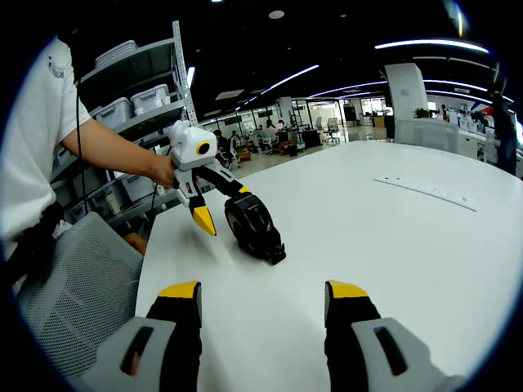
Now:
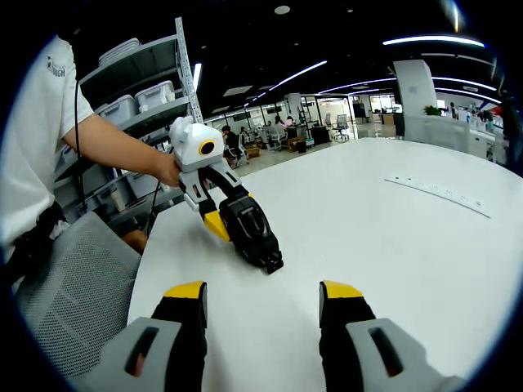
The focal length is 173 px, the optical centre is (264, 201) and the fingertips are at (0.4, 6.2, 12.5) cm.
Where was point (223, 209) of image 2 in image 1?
[229, 207]
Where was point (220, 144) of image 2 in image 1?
[214, 146]
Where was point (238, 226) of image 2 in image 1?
[245, 222]
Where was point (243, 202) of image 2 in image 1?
[249, 199]
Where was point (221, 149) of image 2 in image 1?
[214, 151]
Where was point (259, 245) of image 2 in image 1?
[264, 239]
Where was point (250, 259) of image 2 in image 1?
[255, 252]
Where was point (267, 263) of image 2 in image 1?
[271, 255]
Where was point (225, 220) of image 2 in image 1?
[232, 216]
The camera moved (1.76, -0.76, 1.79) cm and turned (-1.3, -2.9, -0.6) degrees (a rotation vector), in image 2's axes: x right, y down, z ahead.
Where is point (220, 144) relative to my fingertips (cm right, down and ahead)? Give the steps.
Same point in image 1: (214, 146)
Lens distortion: too large to triangulate
Depth by eye ≈ 25.6 cm
Right of the camera ≈ -7.0 cm
Down from the camera ≈ -8.8 cm
From the fingertips = (right, down, depth) − fingertips = (-7.0, -8.8, 25.6) − (0.4, 6.2, 12.5) = (-7.4, -15.0, 13.1) cm
Would the fingertips close on that exact spot? no
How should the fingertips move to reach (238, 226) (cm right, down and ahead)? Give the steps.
Same point in image 1: (245, 222)
Lens distortion: small
With the camera's turn undone = (245, 222) rotated by (1.3, 2.9, 0.6) degrees = (254, 218)
Disparity in x = 254 − 238 = 16 px
Pixels from centre = 254 − 264 = -10 px
Depth = (focal length × move right − pixels from centre × move ahead) / disparity = (173 × 1.76 − (-10) × 1.79) / 16 = (304.48 − (-17.9)) / 16 = 322.38 / 16 = 20.1 cm
Right of the camera = (x − centre x) × depth / focal length = (238 − 264) × 20.1 / 173 = -3.0 cm
Down from the camera = (y − centre y) × depth / focal length = (226 − 201) × 20.1 / 173 = 2.9 cm
From the fingertips = (right, down, depth) − fingertips = (-3.0, 2.9, 20.1) − (0.4, 6.2, 12.5) = (-3.4, -3.3, 7.6) cm
Would the fingertips close on that exact spot? no
